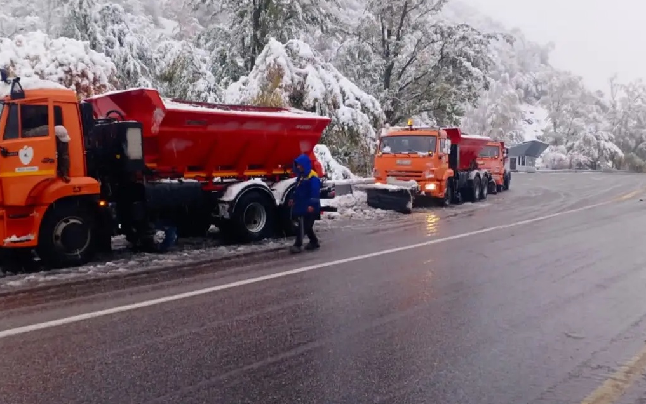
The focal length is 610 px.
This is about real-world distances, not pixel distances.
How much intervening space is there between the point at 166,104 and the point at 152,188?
1468 millimetres

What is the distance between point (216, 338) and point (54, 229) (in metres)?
4.61

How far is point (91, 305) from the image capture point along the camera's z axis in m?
6.40

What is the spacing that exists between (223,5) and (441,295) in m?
21.9

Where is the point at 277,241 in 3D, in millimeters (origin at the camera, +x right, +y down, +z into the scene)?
(-881, 763, 11743)

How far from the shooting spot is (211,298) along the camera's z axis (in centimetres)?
677

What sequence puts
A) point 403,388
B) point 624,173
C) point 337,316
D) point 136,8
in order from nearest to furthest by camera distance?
point 403,388, point 337,316, point 624,173, point 136,8

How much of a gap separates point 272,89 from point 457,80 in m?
15.1

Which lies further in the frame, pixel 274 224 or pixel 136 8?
pixel 136 8

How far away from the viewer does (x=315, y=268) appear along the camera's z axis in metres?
8.62

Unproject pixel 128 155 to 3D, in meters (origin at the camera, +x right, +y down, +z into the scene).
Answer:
(-3.10, -0.73, 9.64)

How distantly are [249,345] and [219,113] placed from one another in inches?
260

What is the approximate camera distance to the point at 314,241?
1047 centimetres

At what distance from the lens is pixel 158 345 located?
510 centimetres

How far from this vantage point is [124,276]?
8076mm

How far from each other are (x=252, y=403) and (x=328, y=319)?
2085mm

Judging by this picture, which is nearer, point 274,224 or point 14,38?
point 274,224

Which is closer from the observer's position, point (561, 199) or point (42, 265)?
point (42, 265)

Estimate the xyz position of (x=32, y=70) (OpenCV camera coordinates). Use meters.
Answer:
(-7.24, -3.27, 15.02)

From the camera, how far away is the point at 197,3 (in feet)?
84.9

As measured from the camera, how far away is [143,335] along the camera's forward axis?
536cm

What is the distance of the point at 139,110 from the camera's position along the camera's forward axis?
10.3 m

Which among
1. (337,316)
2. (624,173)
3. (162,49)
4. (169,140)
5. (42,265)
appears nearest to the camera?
(337,316)
